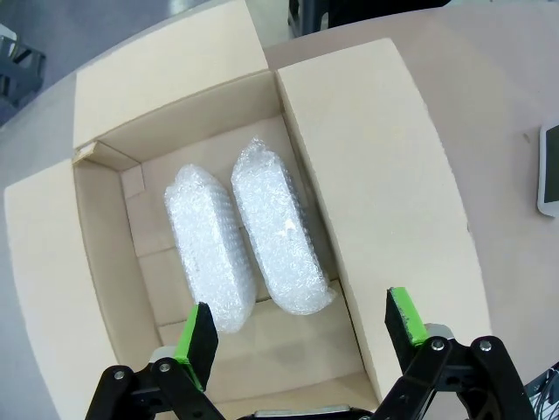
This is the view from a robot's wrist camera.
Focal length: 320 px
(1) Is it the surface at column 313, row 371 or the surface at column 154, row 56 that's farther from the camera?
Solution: The surface at column 313, row 371
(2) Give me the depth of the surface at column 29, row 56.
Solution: About 144.6 cm
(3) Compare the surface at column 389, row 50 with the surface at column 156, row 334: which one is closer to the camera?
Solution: The surface at column 389, row 50
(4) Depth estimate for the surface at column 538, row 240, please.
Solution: About 33.9 cm
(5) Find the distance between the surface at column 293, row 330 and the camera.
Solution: About 36.3 cm
